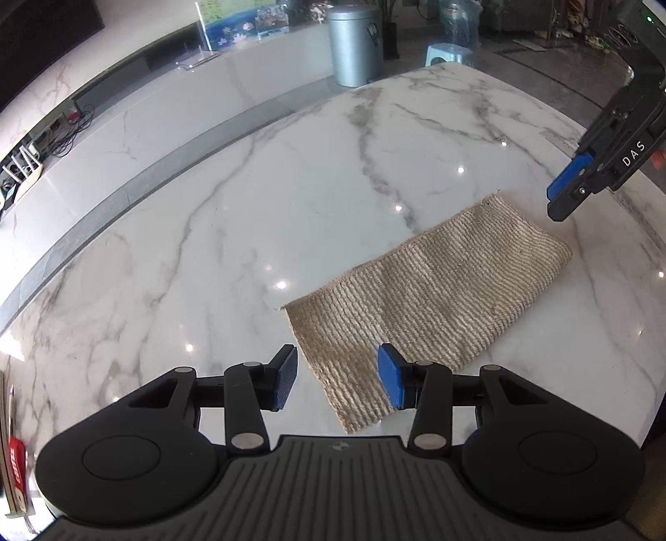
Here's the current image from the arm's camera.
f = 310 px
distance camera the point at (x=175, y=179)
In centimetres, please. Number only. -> 37.3
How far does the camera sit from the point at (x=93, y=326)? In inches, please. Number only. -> 10.4
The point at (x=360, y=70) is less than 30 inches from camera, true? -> Nope.
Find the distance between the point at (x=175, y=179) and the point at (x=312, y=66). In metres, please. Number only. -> 1.277
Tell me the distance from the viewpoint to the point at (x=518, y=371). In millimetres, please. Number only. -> 201
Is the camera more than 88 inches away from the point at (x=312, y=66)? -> Nope.
